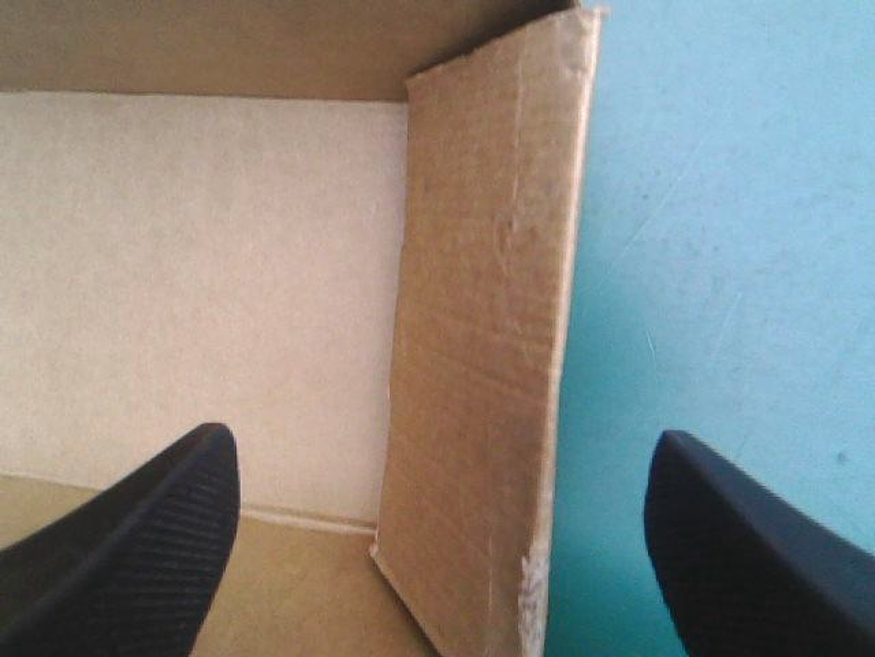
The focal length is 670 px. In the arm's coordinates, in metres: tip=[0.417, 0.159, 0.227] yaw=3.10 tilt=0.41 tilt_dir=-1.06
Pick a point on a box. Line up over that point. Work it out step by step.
Box: at (287, 212)
Going straight down, the gripper lands at: (519, 374)
Gap right in the image ≈ -0.095 m
Gap up in the image ≈ 0.062 m
Image right, in the arm's axes = (cos(yaw), sin(yaw)) = (cos(3.10), sin(3.10)) = (-0.999, 0.042)
Image up, in the arm's axes = (-sin(yaw), cos(yaw)) = (-0.042, -0.999)
Move = gap right · image right + gap up · image up = -0.095 · (-0.999, 0.042) + 0.062 · (-0.042, -0.999) = (0.092, -0.066) m
Target = tip + move = (0.417, 0.159) + (0.092, -0.066) = (0.509, 0.093) m
Distance to move = √(0.092² + (-0.066)²) = 0.113 m
Already lined up (within 0.02 m)? 0.113 ≥ 0.02, so no
